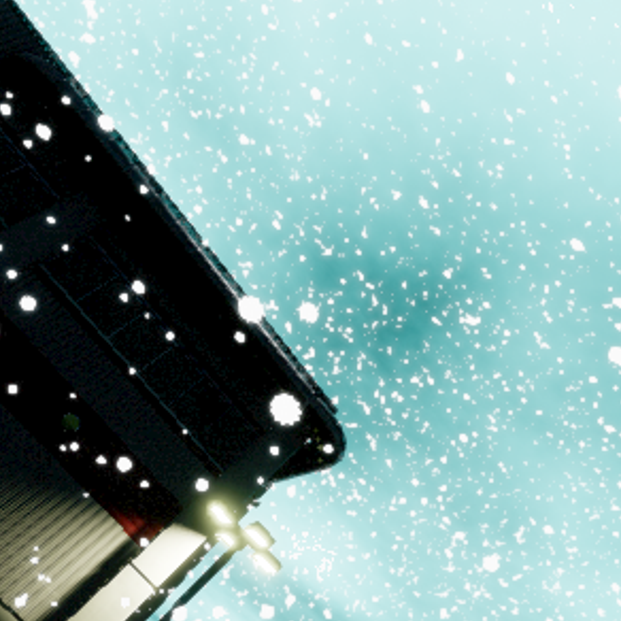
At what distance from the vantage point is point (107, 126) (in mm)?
5463

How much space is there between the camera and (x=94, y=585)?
16.6m

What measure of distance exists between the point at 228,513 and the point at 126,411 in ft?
12.4

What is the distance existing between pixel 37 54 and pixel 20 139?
2.09 meters

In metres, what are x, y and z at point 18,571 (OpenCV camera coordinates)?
(-6.68, 6.16, 16.06)

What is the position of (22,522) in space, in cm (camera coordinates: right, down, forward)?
(-666, 511, 1648)

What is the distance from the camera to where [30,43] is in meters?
20.8

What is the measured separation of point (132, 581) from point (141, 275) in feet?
26.9

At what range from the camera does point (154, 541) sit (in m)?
17.4

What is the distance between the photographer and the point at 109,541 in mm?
17158

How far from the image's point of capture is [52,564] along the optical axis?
53.8ft

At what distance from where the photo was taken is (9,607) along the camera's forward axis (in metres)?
15.5

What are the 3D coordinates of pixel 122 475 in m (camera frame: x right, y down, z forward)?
(-4.73, 4.38, 17.89)

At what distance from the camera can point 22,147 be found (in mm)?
19721

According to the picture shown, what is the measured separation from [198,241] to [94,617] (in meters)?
10.6

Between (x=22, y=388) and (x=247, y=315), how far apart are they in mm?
16839

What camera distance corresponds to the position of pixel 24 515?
54.3ft
